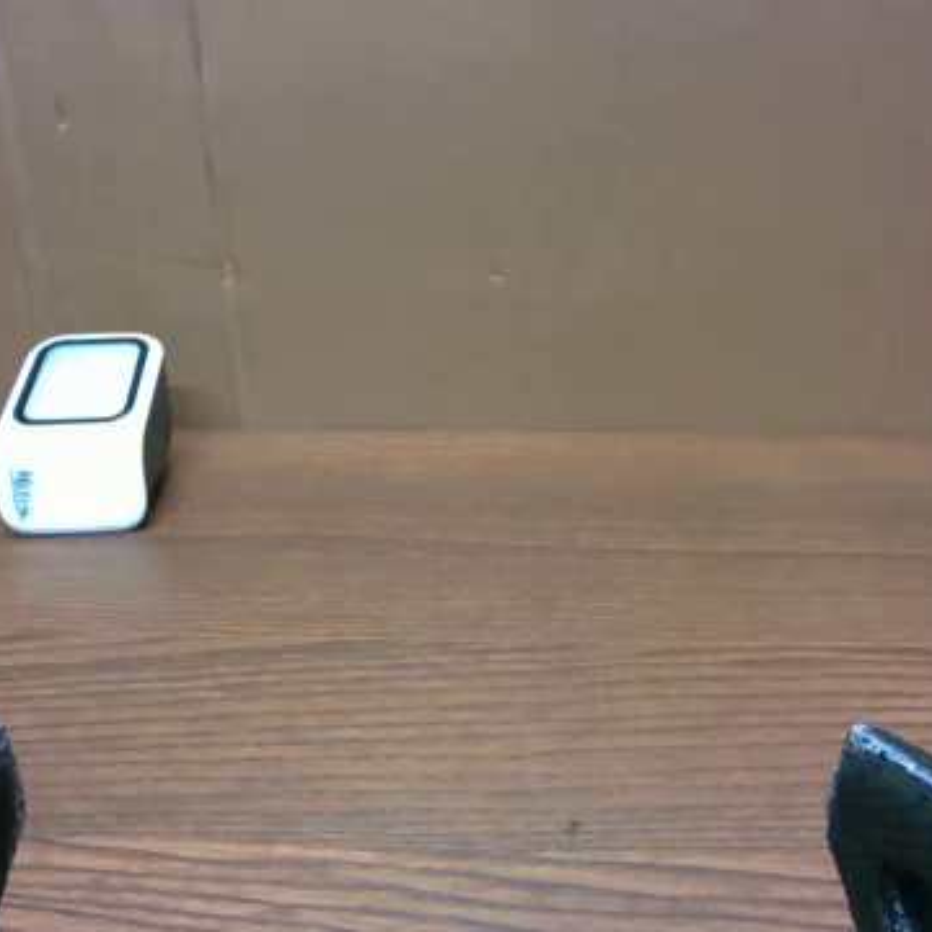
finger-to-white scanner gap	0.449 m
